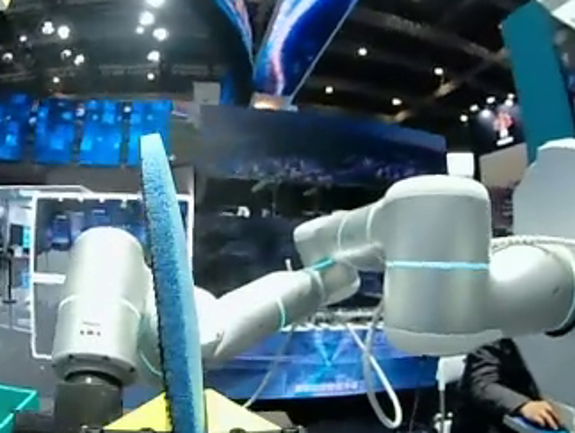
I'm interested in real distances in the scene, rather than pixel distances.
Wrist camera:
the spot at (298, 353) / the spot at (15, 232) distance: 549 centimeters
Distance (the spot at (24, 34), the spot at (390, 8)): 575 centimeters
lens-to-spot at (390, 8) distance: 502 centimeters
farther of the spot at (170, 298) and the spot at (310, 16): the spot at (310, 16)
the spot at (24, 34) or the spot at (298, 353) nearer camera: the spot at (298, 353)
